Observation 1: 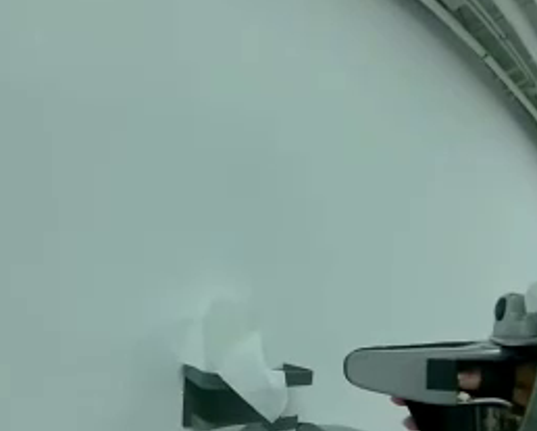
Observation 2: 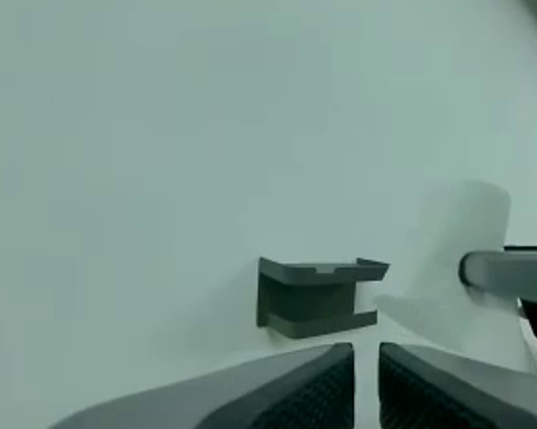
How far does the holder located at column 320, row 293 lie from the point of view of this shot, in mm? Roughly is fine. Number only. 432
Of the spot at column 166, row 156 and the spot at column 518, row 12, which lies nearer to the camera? spot at column 166, row 156
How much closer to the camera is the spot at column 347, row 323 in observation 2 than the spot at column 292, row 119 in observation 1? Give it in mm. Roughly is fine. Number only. 299
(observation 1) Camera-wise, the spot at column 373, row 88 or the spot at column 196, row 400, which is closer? spot at column 196, row 400
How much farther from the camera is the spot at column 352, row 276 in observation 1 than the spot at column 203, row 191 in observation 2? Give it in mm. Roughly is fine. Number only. 255
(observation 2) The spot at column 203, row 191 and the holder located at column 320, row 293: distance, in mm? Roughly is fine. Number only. 223
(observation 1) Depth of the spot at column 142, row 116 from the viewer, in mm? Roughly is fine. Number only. 500
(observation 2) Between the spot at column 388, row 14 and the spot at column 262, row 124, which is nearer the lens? spot at column 262, row 124
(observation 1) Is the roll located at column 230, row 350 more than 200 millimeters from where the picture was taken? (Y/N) Y
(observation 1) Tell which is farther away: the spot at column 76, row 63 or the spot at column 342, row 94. spot at column 342, row 94
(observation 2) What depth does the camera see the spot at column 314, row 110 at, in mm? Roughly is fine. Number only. 440
